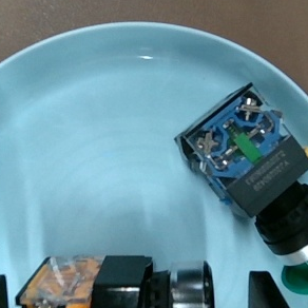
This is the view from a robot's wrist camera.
What's the depth of the blue-and-green component at pixel (253, 161) in this frame? [inches]
Answer:
6 in
Please tell me the depth of the spot at (290, 190) as seen from the camera. [inches]
Answer:
6 in
Tell which is farther away: the spot at (205, 159) or the spot at (130, 157).
Answer:
The spot at (130, 157)
What's the depth of the spot at (294, 210) in this frame? [inches]
Answer:
6 in
